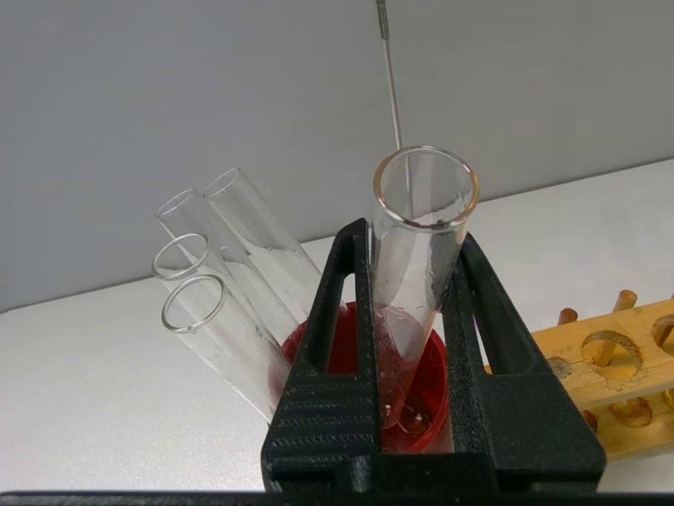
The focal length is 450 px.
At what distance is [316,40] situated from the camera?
0.899 feet

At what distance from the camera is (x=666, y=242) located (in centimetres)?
30.9

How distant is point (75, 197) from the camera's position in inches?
13.46

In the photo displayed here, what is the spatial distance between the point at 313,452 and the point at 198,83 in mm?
271

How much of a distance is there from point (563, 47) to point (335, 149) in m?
0.167

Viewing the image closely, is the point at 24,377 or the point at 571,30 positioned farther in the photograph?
the point at 24,377

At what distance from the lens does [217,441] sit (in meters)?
0.285

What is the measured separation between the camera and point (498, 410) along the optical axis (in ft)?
0.238

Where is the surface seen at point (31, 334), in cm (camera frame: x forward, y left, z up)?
(39.1, 25.4, -6.8)

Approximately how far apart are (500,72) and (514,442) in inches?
11.34

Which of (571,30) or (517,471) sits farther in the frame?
(571,30)

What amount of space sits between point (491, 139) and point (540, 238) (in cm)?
8.4

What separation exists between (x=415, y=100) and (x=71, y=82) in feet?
0.711

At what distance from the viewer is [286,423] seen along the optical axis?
0.075 m

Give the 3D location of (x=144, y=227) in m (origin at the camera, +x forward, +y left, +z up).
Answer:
(0.368, 0.152, 0.020)

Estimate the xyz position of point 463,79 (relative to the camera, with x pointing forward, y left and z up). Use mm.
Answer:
(299, -86, 117)

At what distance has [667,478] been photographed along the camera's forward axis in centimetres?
21.5

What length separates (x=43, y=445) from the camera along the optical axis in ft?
1.028

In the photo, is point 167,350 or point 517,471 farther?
point 167,350

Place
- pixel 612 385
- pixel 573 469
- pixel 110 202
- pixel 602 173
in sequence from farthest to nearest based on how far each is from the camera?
pixel 602 173 → pixel 110 202 → pixel 612 385 → pixel 573 469

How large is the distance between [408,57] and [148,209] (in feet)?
0.730

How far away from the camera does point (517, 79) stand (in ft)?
0.992

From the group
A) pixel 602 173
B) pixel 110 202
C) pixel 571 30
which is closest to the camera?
pixel 571 30
